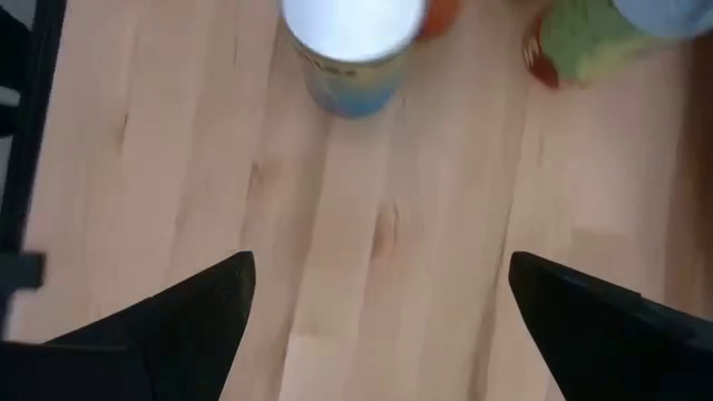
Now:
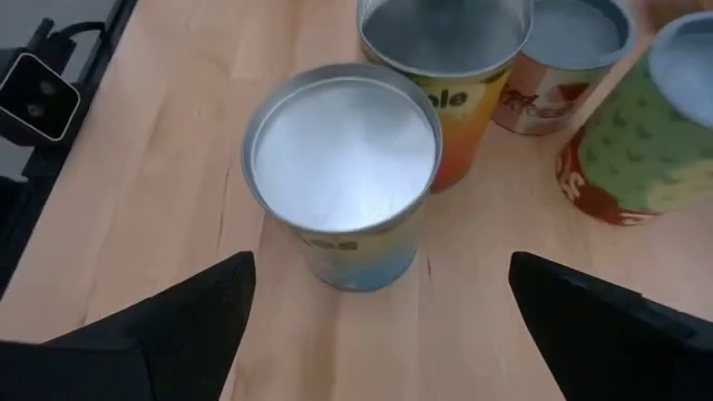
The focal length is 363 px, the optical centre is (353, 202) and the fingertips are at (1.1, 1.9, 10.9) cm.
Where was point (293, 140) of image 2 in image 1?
out of view
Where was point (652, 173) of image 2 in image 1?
[584, 49]
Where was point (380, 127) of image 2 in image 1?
out of view
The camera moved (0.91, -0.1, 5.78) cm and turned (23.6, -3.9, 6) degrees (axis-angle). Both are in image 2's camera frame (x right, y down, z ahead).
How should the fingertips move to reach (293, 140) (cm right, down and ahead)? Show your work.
In image 1: out of view, so can't triangulate
Depth by eye ≈ 12.8 cm
Right of the camera = (x − centre x) × depth ÷ focal length = (293 − 353) × 12.8 ÷ 363 = -2.1 cm
Down from the camera = (y − centre y) × depth ÷ focal length = (140 − 202) × 12.8 ÷ 363 = -2.2 cm
Offset = (right, down, depth) − fingertips = (-2.1, -2.2, 12.8) − (1.1, 1.9, 10.9) = (-3.2, -4.1, 1.9) cm
Would closing now pinch that exact spot? no
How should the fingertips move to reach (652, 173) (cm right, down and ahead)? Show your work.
In image 1: (584, 49)
Lens distortion: small
Corrected for the turn = (584, 49) rotated by (-23.6, 3.9, -6) degrees = (587, 181)
Shift in x = 587 − 652 = -65 px
Pixels from centre = 587 − 353 = 234 px
Depth = (focal length × move right − pixels from centre × move ahead) ÷ shift = (363 × 0.91 − 234 × 5.78) ÷ (-65) = (330.33 − 1352.52) ÷ (-65) = -1022.19 ÷ (-65) = 15.7 cm
Right of the camera ≈ 13.1 cm
Down from the camera ≈ -1.3 cm
Offset = (right, down, depth) − fingertips = (13.1, -1.3, 15.7) − (1.1, 1.9, 10.9) = (12.0, -3.2, 4.8) cm
Would closing now pinch that exact spot? no
